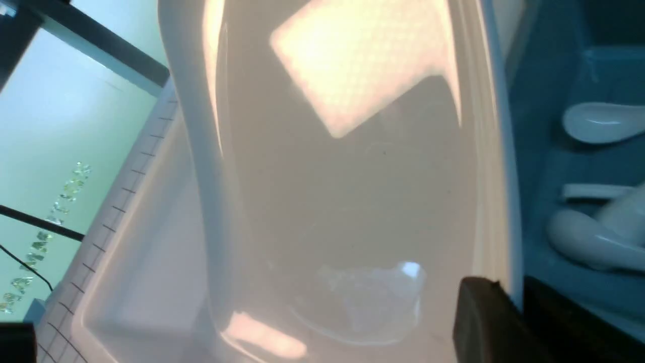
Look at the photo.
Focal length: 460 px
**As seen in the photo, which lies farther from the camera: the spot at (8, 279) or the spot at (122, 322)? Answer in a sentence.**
The spot at (8, 279) lies farther out.

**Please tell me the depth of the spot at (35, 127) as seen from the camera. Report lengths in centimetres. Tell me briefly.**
151.2 centimeters from the camera.

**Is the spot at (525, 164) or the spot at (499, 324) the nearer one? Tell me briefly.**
The spot at (499, 324).

